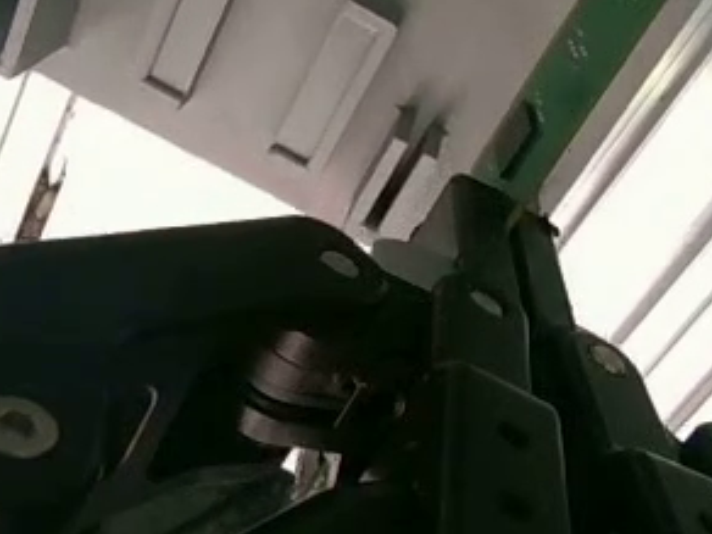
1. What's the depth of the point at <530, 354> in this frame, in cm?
It's about 13.1cm away.
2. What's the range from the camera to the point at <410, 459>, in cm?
That's 9.4cm.
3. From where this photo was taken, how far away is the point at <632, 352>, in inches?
13.5in.
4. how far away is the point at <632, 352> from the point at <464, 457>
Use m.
My estimate is 0.272m.
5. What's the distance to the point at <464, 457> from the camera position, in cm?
Looks like 8.6cm.
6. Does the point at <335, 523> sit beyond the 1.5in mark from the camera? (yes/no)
Yes
